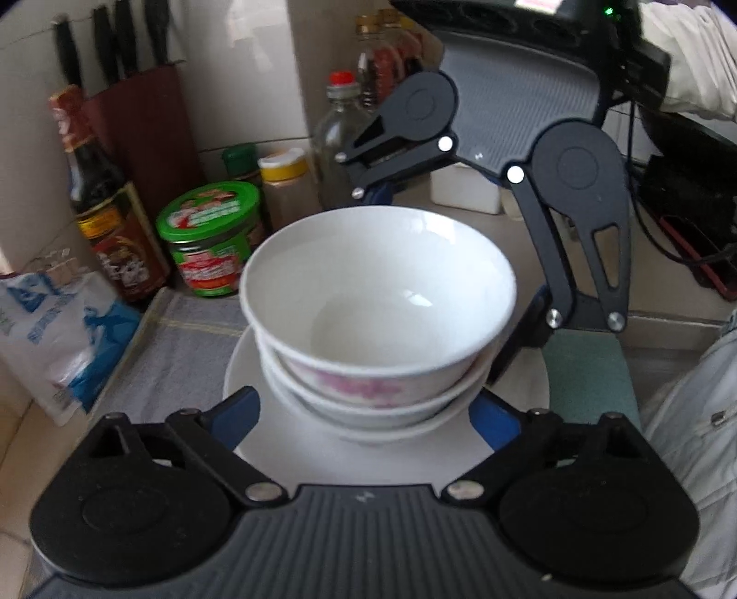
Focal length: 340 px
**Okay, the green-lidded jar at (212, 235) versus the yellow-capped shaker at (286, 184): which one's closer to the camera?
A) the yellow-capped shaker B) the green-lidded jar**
B

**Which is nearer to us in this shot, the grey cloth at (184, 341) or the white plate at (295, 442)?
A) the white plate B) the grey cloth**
A

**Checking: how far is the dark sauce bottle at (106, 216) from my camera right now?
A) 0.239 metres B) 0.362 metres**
A

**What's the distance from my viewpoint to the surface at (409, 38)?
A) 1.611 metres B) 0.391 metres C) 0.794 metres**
B

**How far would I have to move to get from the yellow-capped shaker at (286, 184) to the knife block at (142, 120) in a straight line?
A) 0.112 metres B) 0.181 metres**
B

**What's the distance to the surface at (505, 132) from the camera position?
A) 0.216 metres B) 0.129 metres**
B

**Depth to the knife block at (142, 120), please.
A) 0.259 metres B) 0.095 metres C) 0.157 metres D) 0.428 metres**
A

